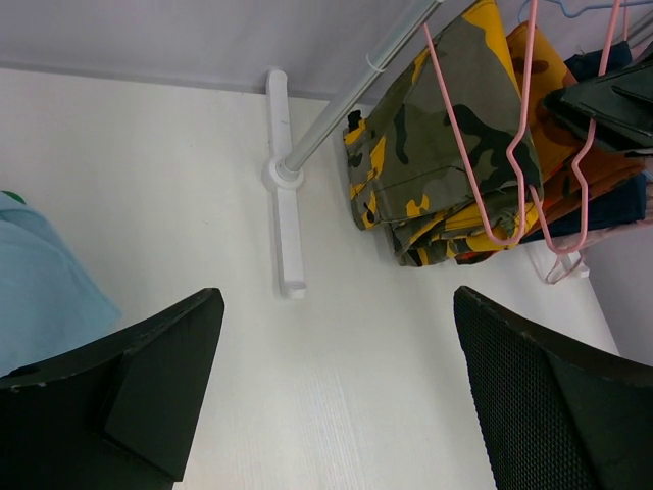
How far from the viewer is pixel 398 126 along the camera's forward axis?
1.664ft

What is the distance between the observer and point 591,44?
74.1cm

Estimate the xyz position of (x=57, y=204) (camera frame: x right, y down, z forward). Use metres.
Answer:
(-0.319, -0.048, 0.459)

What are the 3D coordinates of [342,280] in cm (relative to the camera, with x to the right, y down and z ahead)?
(1.5, 5.0, 57.9)

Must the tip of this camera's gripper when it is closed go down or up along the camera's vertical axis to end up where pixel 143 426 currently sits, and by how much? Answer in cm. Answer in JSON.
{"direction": "down", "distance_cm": 2.3}

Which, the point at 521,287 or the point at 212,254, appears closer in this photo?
the point at 212,254

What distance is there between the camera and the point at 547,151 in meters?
0.489

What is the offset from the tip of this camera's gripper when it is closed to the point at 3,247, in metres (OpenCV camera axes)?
(-0.275, -0.018, 0.180)

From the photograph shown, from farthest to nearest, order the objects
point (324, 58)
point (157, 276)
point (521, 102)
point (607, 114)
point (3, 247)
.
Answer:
point (324, 58) → point (157, 276) → point (521, 102) → point (3, 247) → point (607, 114)

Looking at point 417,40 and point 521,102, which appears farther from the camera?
point 417,40

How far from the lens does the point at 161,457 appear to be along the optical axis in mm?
101

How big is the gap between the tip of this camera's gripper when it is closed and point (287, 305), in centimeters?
39.1

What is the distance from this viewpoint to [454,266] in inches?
26.60

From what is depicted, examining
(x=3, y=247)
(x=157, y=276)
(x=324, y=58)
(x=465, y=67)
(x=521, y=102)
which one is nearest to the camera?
(x=3, y=247)

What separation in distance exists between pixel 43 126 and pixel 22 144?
0.034 meters

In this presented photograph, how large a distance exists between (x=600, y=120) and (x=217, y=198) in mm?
436

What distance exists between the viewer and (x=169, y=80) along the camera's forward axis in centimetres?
58.4

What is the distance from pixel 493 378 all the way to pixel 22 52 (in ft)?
2.116

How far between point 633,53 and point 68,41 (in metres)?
0.817

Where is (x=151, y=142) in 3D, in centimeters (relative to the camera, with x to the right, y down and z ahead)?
(-24.3, -13.9, 53.2)

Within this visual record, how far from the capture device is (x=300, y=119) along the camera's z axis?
2.138ft

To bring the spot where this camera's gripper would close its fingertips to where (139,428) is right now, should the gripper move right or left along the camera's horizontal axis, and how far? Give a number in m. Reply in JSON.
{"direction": "left", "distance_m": 0.045}

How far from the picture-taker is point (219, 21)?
1.723 feet

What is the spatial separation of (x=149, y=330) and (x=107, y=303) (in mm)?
312

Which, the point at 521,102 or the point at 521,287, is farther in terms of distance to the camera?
the point at 521,287

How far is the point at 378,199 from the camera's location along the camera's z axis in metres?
0.556

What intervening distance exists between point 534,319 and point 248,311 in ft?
1.691
